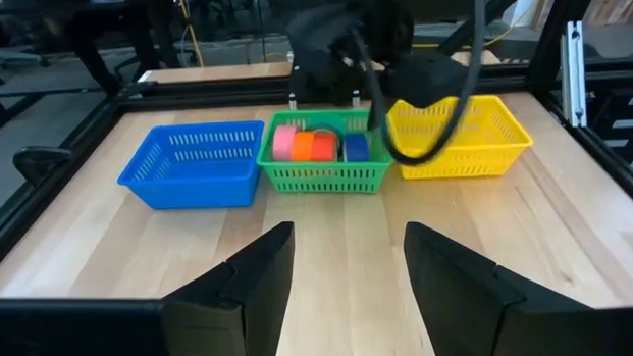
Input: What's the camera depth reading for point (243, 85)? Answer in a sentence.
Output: From the lens, point (243, 85) is about 60.7 cm away.
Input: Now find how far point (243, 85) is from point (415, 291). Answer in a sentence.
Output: The direct distance between point (415, 291) and point (243, 85) works out to 57.4 cm.
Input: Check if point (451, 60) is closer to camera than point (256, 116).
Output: Yes.
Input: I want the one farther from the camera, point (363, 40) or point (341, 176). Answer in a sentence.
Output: Measured from the camera, the farther of point (363, 40) and point (341, 176) is point (341, 176).
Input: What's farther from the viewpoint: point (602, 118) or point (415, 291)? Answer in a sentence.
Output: Between point (602, 118) and point (415, 291), the more distant from the lens is point (602, 118).
